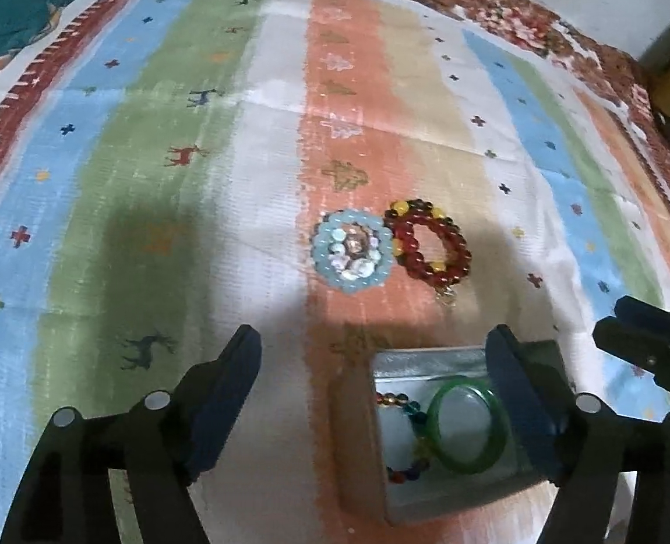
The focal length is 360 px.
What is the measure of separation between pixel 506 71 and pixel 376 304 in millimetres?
570

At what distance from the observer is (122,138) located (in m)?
0.26

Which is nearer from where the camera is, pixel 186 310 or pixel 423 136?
pixel 186 310

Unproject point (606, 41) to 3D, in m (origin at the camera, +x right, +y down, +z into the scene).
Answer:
(0.955, -0.815, 0.800)

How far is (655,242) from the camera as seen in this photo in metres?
0.45

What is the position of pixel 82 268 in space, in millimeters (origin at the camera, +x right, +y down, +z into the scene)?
(-175, 2, 203)

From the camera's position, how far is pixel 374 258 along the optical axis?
27.4cm

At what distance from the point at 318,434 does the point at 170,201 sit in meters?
0.19

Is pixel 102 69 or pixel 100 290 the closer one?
pixel 100 290

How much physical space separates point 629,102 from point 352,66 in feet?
3.33

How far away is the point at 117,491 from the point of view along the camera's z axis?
0.15 m

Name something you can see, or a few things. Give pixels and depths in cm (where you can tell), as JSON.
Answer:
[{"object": "floral bedspread", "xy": [513, 17], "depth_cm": 68.2}, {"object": "striped cloth", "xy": [191, 147], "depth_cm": 27.4}, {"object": "silver tin box", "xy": [428, 359], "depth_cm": 19.3}, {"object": "green bangle", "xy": [468, 428]}, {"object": "red bead bracelet", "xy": [432, 244]}, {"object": "pale blue bead bracelet", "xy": [351, 248]}]

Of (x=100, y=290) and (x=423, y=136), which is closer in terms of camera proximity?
(x=100, y=290)

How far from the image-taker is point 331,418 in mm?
212

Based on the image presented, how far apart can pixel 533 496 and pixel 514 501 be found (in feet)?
0.06

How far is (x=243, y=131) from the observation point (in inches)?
11.69

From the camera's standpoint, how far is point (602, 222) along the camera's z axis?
41.0 centimetres

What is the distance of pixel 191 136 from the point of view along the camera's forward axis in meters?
0.28
